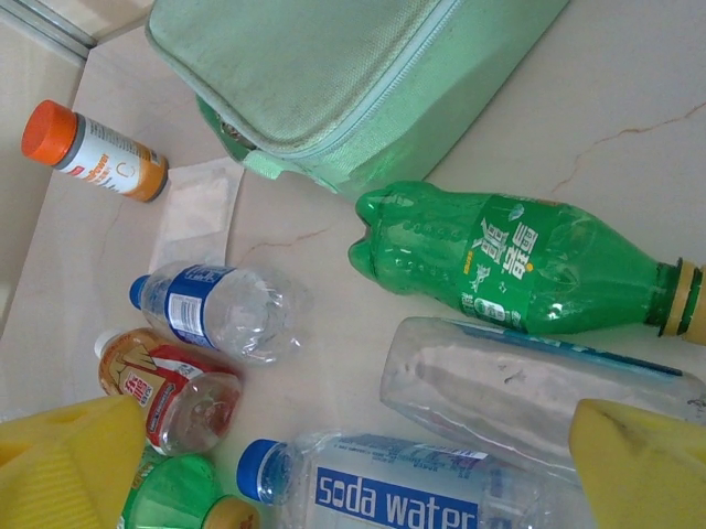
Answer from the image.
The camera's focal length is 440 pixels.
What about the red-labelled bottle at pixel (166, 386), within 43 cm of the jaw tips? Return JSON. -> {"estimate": true}
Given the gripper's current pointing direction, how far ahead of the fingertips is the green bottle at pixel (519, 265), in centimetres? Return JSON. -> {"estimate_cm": 8.6}
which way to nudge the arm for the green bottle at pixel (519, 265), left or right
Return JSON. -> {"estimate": "right"}
